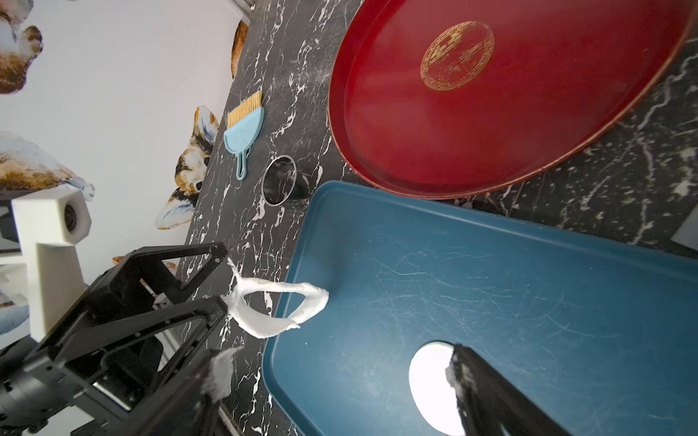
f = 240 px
Operator: Can you tell how far the small round white dumpling wrapper located at (432, 391) is from the camera?
A: 0.380 m B: 0.123 m C: 0.070 m D: 0.216 m
Robot: D
Operator: How much farther forward along the gripper's axis is the red plate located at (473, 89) than the fingertips?
A: 0.105 m B: 0.216 m
Robot: B
Operator: Left or right of the claw is the red plate?
A: left B: right
Robot: B
Operator: what in-plane offset gets the end effector aligned with the small round white dumpling wrapper located at (432, 391) in the wrist cam view
A: left 0.082 m and down 0.135 m B: right 0.082 m and up 0.135 m C: right 0.082 m and down 0.135 m D: left 0.082 m and up 0.135 m
Robot: C
Operator: How much up or down, in gripper terms, separates the jaws' aim from the red plate?
A: up 0.088 m B: down 0.088 m
Robot: A
